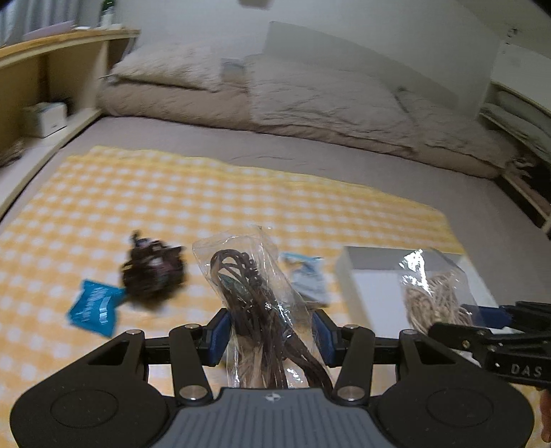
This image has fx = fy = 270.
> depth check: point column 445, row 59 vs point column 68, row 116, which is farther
point column 445, row 59
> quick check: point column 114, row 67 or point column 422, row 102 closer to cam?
point column 114, row 67
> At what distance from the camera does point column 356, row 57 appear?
about 107.5 centimeters
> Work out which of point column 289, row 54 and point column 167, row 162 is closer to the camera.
point column 167, row 162
